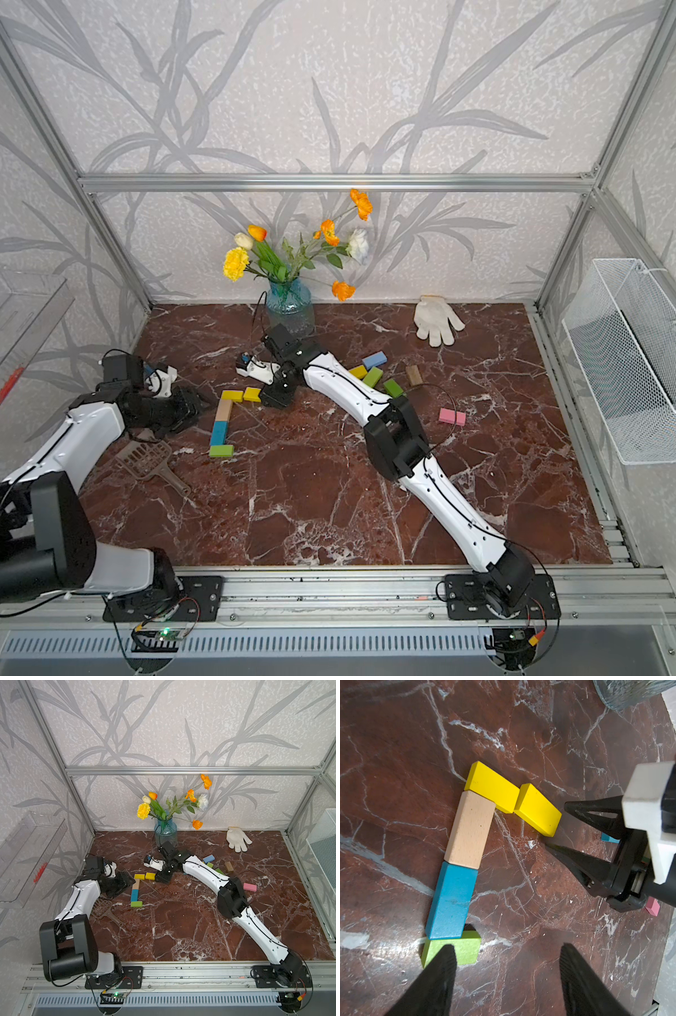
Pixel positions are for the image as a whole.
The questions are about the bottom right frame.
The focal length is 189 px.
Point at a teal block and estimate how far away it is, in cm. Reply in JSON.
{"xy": [451, 901], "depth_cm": 16.0}
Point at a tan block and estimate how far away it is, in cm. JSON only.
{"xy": [470, 831], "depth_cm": 16.2}
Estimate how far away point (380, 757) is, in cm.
13.2
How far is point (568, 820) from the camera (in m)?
0.261
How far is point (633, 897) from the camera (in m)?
0.162
